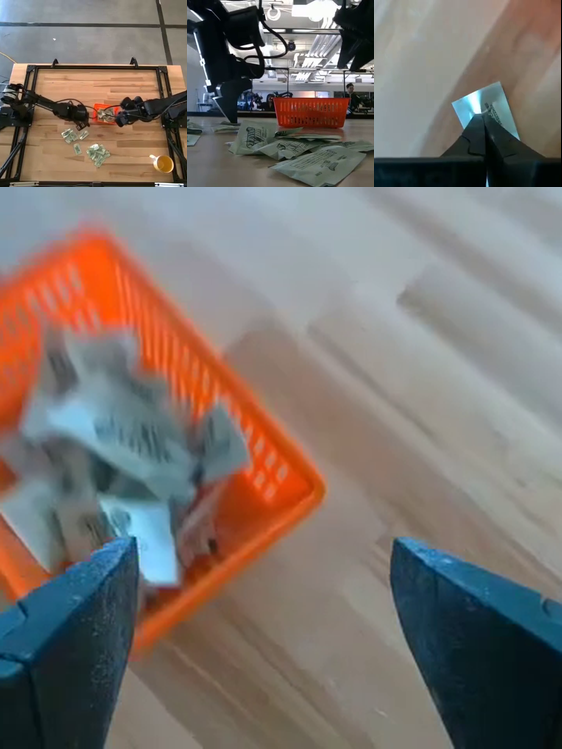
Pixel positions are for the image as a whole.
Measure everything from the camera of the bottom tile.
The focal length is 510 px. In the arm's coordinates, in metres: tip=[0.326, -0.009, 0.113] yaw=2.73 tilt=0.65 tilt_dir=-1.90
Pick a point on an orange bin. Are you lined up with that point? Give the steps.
Orange bin: pixel (247, 461)
Where the gripper would land, going straight down: (262, 589)
Offset right in the image: about -0.005 m
Offset up in the image: about 0.049 m
Image right, in the arm's axes = (cos(yaw), sin(yaw)) = (cos(2.73), sin(2.73)) = (-0.916, 0.400)
Image up, in the arm's axes = (-sin(yaw), cos(yaw)) = (-0.400, -0.916)
Move = offset right * image right + offset up * image up = -0.005 * (-0.916, 0.400) + 0.049 * (-0.400, -0.916) = (-0.015, -0.047) m
Goal = tip + move = (0.326, -0.009) + (-0.015, -0.047) = (0.311, -0.056) m
Distance to move = sqrt((-0.015)^2 + (-0.047)^2) = 0.049 m
Lined up (within 0.02 m)? 0.049 >= 0.02, so no
